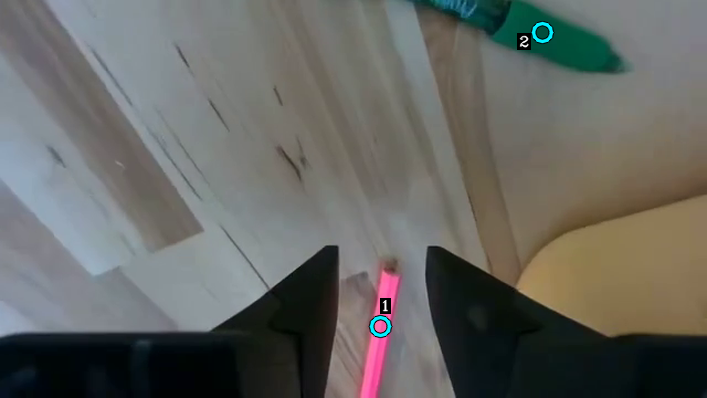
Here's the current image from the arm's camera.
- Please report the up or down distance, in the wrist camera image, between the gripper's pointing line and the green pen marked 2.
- up by 6.7 centimetres
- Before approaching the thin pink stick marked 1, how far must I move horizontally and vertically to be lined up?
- left by 0.0 centimetres; down by 4.2 centimetres
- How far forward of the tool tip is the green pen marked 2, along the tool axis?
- approximately 2.1 centimetres
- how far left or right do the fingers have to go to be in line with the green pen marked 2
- right by 4.6 centimetres
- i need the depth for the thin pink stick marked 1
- approximately 14.7 centimetres
